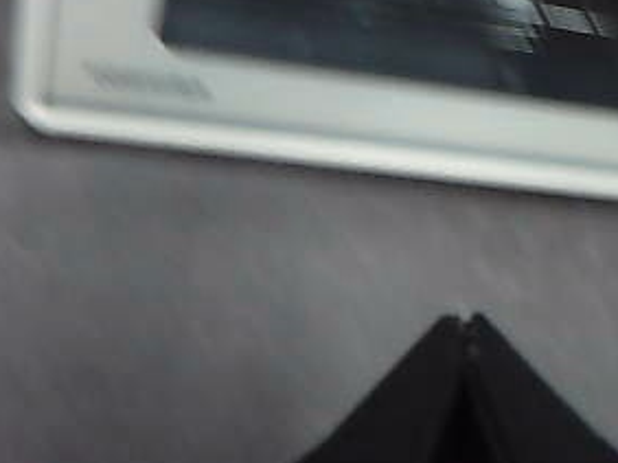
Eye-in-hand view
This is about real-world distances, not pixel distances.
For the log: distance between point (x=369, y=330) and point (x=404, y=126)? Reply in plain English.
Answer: My estimate is 8.3cm.
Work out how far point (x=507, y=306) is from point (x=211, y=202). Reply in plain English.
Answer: I get 12.9cm.
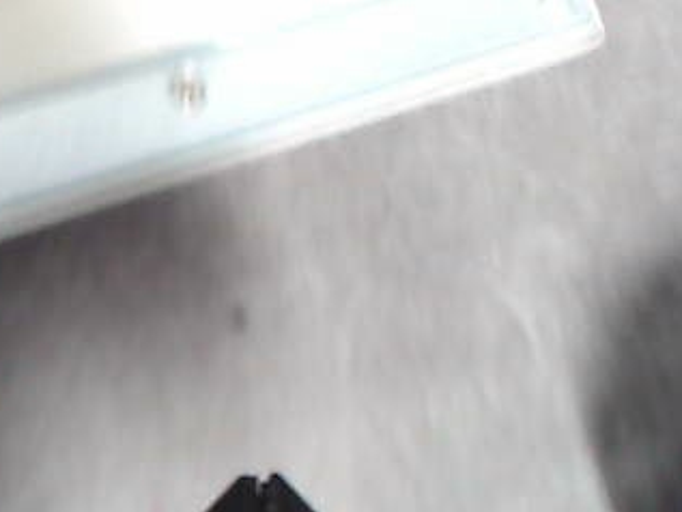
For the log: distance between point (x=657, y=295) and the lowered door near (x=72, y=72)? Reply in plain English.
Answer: My estimate is 15.8cm.
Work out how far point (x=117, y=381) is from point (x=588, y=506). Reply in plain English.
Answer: I get 11.8cm.
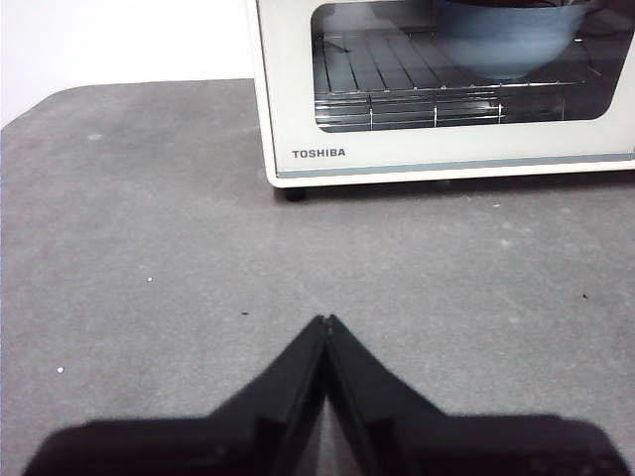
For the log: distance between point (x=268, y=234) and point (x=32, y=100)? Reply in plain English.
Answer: My estimate is 58.2cm.
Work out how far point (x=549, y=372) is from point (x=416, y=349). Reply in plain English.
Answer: I get 7.1cm.
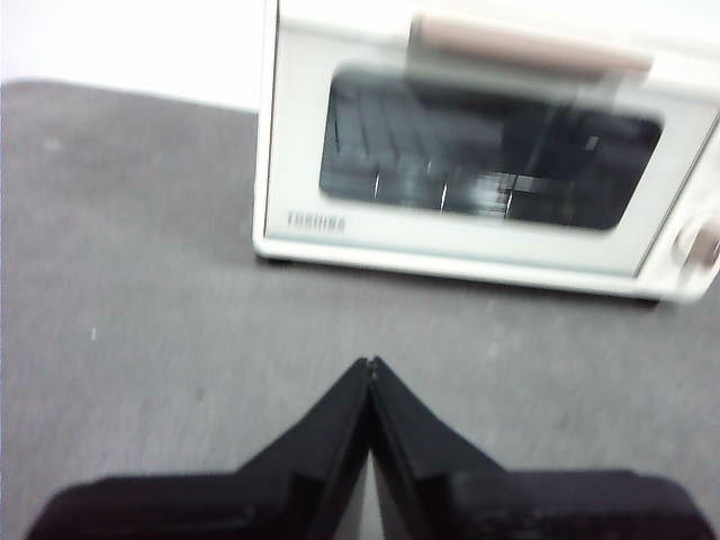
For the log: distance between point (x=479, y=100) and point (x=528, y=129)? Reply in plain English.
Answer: My estimate is 4.0cm.
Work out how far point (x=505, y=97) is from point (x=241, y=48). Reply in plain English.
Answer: I get 47.8cm.
